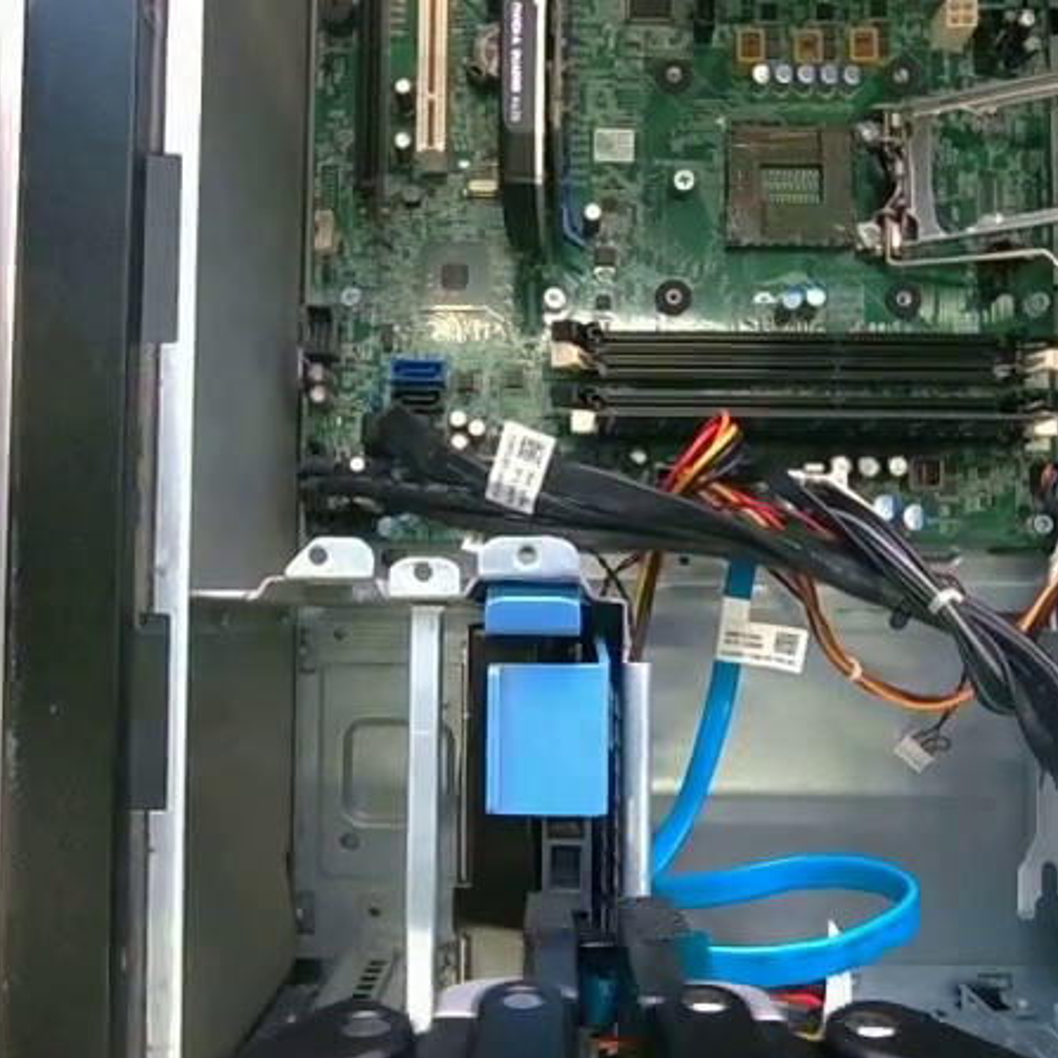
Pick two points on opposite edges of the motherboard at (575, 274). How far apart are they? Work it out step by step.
Actual size ≈ 24.3 cm
Edge pixels: (308, 274), (1054, 274)
Size in the image = 1054 - 308 = 746 px
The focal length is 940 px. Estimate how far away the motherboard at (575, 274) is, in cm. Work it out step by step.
Depth = focal length × actual size / size in the image = 940 × 24.3 / 746 = 30.6 cm
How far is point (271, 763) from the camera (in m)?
0.286
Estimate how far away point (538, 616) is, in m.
0.161
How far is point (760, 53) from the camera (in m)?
0.306
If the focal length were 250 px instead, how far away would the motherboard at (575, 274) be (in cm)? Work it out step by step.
Depth = focal length × actual size / size in the image = 250 × 24.3 / 746 = 8.1 cm
